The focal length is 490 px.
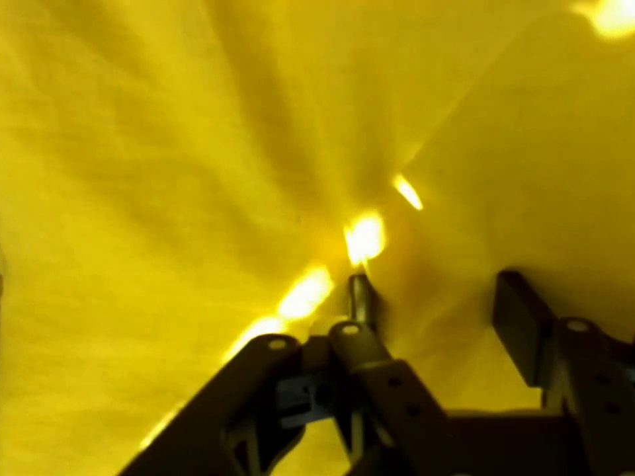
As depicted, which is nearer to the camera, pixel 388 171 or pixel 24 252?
pixel 388 171

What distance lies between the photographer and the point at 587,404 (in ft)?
0.284

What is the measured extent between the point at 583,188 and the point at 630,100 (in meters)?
0.027

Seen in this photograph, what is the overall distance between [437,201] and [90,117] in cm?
12.5

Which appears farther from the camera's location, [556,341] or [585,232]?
[585,232]

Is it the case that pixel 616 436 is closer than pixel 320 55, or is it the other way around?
pixel 616 436

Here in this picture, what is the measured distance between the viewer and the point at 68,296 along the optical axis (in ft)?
0.661

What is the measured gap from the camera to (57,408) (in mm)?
209

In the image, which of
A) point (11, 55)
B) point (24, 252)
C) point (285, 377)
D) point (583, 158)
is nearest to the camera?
point (285, 377)

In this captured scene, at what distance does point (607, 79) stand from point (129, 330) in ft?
0.614

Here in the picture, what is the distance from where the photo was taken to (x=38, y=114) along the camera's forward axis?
0.181 m

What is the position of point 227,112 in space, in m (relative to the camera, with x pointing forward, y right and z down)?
(0.161, -0.029, -0.041)

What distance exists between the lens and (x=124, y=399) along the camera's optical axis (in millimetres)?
202

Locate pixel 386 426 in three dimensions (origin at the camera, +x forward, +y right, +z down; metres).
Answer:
(0.083, 0.012, 0.033)

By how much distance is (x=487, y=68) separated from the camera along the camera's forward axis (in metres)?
0.134

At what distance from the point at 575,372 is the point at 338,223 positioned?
0.086 meters

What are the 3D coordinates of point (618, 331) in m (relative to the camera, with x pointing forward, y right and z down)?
(0.146, 0.095, 0.029)

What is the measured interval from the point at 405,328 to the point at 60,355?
144mm

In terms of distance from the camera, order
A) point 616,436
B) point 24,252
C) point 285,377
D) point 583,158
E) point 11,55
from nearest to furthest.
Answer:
point 616,436 → point 285,377 → point 583,158 → point 11,55 → point 24,252

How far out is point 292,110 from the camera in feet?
0.512

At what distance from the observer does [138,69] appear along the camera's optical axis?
0.553 ft

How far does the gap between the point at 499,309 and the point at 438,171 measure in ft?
0.167

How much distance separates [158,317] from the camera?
0.193m
